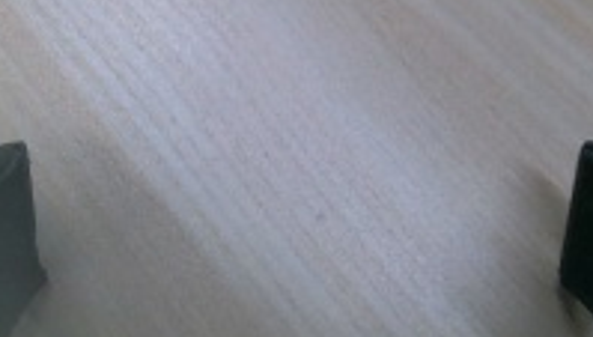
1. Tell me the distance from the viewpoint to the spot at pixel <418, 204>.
About 10.6 cm.
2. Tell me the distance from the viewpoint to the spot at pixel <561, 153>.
About 11.0 cm.
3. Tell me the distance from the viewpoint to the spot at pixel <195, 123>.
About 10.7 cm.
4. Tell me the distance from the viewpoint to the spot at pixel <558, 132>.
About 11.1 cm.
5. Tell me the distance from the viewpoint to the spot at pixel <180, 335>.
About 9.9 cm.
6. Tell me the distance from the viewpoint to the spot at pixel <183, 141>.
About 10.6 cm.
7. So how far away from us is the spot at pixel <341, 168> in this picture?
About 10.7 cm.
